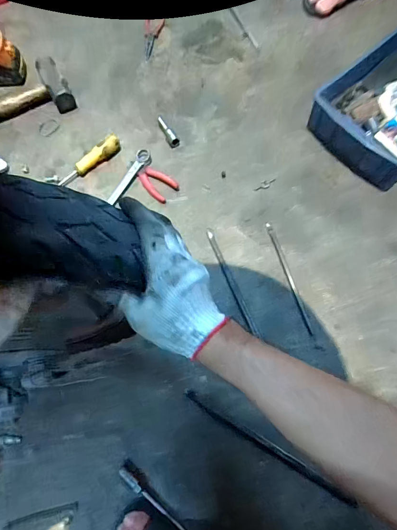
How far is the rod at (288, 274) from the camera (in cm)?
64.2
